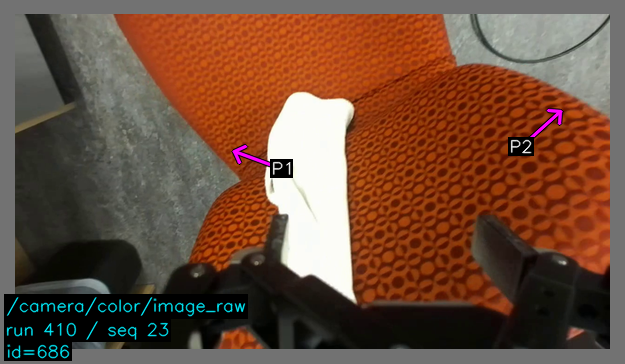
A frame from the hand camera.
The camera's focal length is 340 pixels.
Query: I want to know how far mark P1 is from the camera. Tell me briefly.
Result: Mark P1 appears at a camera distance of 69.2 centimeters.
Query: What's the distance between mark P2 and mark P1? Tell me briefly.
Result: A straight line from mark P2 to mark P1 would be 54.5 centimeters long.
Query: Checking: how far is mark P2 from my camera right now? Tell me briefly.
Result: From the viewpoint of this photo, mark P2 is 30.2 centimeters away.
